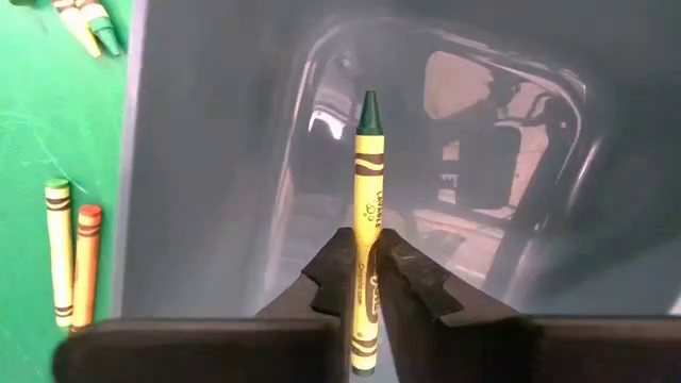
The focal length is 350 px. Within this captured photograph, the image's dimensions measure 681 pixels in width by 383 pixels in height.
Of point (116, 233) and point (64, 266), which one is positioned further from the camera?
point (64, 266)

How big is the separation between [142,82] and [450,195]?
11.5cm

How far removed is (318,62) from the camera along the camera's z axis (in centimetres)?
13.3

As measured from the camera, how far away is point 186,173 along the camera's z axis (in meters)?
0.090

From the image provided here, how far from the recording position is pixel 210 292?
12.5cm

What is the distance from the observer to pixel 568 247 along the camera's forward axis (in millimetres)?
136

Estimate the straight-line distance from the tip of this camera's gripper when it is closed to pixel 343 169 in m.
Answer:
0.045

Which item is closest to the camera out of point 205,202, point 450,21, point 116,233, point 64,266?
point 116,233

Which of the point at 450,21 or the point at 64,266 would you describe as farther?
the point at 64,266

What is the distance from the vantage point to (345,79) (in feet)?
0.440

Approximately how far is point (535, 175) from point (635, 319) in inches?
4.26

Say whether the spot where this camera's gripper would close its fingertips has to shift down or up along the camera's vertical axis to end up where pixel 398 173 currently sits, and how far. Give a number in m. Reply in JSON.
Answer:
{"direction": "up", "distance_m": 0.025}

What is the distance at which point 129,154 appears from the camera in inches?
2.73

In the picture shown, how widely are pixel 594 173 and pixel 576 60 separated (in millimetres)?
42

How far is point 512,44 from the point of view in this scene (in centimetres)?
12.2

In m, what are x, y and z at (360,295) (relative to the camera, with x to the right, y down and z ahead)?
(0.007, 0.031, 0.101)

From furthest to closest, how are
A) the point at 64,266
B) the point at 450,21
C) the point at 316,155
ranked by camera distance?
the point at 64,266 > the point at 316,155 > the point at 450,21

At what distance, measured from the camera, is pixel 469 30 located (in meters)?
0.123

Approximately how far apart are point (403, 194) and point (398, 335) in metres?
0.070

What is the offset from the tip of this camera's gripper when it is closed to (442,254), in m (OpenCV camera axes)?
(0.035, 0.010, 0.040)

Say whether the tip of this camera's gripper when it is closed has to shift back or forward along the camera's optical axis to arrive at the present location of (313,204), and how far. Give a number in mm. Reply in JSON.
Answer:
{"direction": "forward", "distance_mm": 43}

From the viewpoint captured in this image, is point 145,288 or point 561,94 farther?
point 561,94

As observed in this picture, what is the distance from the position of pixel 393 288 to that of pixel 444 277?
1.7 cm

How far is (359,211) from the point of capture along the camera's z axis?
0.099m

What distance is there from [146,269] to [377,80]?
100mm

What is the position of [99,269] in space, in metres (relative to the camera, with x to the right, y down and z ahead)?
(-0.126, 0.043, 0.183)

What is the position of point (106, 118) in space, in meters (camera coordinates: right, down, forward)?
(-0.106, -0.032, 0.158)
